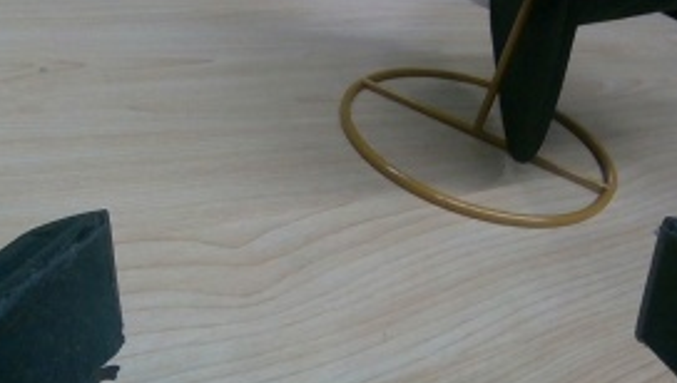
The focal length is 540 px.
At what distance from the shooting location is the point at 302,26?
1.370 feet

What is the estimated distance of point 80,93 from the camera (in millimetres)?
285

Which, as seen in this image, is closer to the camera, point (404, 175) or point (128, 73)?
point (404, 175)

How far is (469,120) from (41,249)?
294 millimetres

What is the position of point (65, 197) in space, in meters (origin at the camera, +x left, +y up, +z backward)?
(0.112, -0.003, -0.220)

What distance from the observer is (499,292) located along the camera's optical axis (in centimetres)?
21.9

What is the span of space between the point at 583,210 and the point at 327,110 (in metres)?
0.149

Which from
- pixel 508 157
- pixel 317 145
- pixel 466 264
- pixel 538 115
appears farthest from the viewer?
pixel 508 157

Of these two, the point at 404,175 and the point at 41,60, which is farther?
the point at 41,60

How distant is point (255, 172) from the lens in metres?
0.256

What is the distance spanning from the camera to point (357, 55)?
38.9cm

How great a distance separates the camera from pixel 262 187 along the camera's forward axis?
24.8cm

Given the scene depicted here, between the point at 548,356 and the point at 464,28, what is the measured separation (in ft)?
1.140

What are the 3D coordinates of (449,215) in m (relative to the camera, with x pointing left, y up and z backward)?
(-0.052, -0.011, -0.255)

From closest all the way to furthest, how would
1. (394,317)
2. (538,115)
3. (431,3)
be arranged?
(394,317) < (538,115) < (431,3)

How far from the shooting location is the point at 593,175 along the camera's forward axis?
312 millimetres

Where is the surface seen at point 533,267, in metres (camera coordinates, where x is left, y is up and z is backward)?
(-0.085, -0.033, -0.236)

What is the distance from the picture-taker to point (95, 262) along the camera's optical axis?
3.24 inches

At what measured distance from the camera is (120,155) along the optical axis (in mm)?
248

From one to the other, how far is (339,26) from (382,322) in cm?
29.6

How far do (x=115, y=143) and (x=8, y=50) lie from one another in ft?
0.374

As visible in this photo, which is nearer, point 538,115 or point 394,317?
point 394,317

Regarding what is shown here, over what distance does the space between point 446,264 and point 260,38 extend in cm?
23.2
